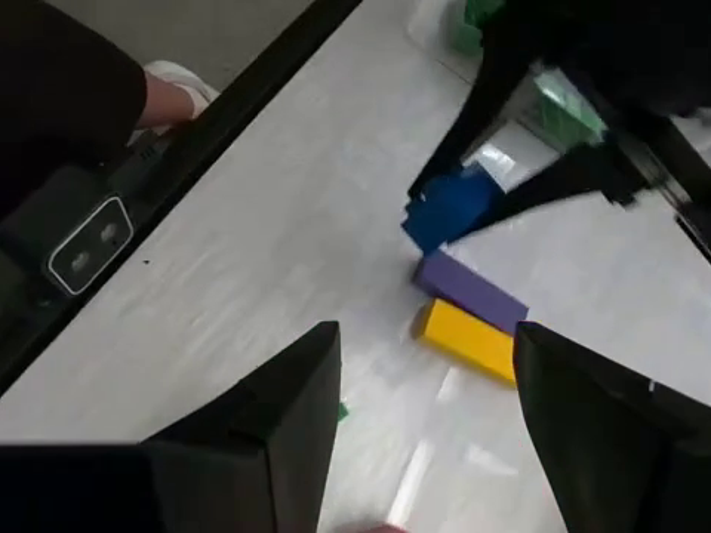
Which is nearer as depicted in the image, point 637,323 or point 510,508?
point 510,508

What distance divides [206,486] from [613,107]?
186mm

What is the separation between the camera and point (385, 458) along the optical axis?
0.26 metres

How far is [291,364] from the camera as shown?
0.270ft

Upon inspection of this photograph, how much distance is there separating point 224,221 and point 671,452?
255 mm

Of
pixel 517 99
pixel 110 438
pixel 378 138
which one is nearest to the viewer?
pixel 517 99

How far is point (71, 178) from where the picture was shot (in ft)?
0.69

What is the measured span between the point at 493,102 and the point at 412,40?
0.712 feet

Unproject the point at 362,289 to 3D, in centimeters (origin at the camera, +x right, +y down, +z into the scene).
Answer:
(0.4, 1.4, 29.1)

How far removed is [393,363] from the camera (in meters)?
0.28

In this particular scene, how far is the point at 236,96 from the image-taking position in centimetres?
30.7

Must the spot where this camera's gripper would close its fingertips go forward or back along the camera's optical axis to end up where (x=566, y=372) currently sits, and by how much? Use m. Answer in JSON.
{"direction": "back", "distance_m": 0.028}

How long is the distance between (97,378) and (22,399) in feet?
0.10

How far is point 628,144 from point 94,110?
50.8cm

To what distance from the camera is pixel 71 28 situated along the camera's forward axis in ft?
1.61

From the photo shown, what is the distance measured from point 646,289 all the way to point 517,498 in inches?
7.68

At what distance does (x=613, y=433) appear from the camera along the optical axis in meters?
0.07

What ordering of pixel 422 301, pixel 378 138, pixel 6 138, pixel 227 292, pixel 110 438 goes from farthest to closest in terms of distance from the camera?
1. pixel 6 138
2. pixel 378 138
3. pixel 422 301
4. pixel 227 292
5. pixel 110 438

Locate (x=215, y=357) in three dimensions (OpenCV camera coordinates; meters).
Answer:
(-0.073, 0.048, 0.254)

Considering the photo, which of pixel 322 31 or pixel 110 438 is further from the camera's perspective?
pixel 322 31

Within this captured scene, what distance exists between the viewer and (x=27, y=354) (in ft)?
0.75

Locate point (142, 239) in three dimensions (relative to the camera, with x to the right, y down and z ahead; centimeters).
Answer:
(-11.4, -1.5, 26.3)

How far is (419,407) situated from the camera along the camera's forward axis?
0.910ft

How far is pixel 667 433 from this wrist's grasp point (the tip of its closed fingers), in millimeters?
55

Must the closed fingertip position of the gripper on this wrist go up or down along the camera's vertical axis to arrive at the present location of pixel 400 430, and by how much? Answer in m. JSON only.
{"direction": "down", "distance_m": 0.074}

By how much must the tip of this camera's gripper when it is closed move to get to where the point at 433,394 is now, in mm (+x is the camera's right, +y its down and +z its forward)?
(31, 57, 174)

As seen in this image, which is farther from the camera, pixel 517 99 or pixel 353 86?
pixel 353 86
